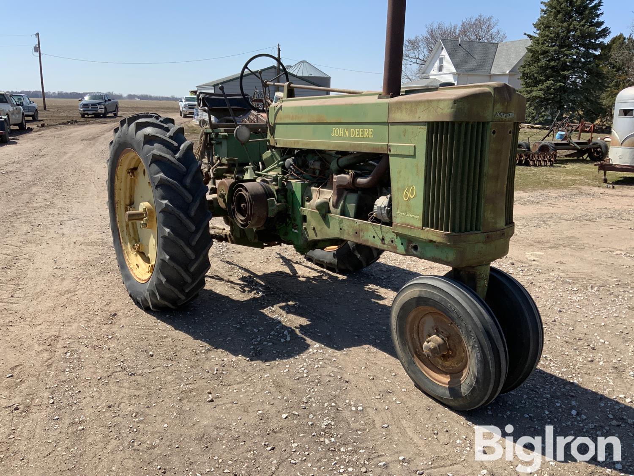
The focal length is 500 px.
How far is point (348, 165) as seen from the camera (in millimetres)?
3947

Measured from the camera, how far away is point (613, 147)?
1398 centimetres

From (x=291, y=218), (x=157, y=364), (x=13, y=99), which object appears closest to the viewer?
(x=157, y=364)

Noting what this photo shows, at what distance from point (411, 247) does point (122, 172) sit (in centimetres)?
315

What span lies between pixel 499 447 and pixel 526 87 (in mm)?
29675

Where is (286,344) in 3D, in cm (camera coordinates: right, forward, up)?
(-25, 403, -86)

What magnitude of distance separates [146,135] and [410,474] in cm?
338

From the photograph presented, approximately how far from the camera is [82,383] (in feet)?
11.1

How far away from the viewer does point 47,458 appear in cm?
270

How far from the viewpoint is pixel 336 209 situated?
397 centimetres

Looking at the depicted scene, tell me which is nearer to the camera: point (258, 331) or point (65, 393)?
point (65, 393)

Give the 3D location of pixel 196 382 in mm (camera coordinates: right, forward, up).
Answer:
(-838, 3465, -1007)

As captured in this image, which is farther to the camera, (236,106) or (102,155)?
(102,155)

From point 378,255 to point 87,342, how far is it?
3.01 metres

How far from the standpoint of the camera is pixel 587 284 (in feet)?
18.3

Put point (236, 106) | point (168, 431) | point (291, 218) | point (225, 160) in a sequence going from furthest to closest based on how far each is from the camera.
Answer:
1. point (236, 106)
2. point (225, 160)
3. point (291, 218)
4. point (168, 431)

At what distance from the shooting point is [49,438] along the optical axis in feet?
9.34

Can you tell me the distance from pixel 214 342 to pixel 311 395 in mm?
1059

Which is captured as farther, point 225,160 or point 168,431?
point 225,160

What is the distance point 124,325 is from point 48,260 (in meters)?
2.14

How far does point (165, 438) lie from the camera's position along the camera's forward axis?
9.49 feet

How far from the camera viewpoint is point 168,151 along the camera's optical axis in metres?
4.20

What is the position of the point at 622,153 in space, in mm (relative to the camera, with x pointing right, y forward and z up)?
(8422, 13695, 2316)
